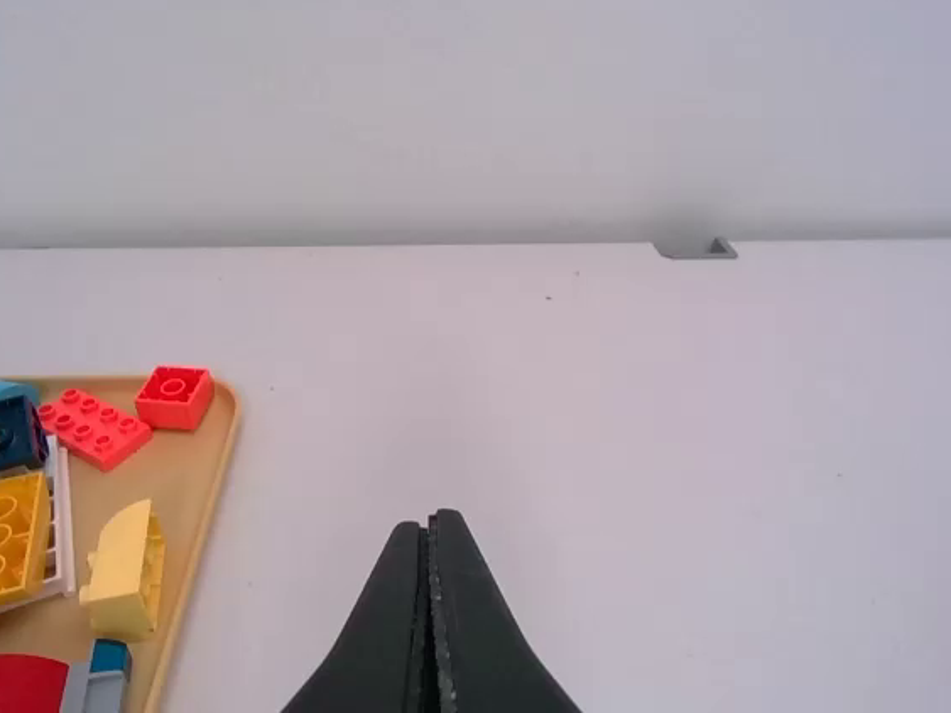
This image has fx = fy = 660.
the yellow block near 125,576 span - 2.0 in
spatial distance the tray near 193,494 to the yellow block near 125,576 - 2.9 in
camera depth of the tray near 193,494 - 13.1 in
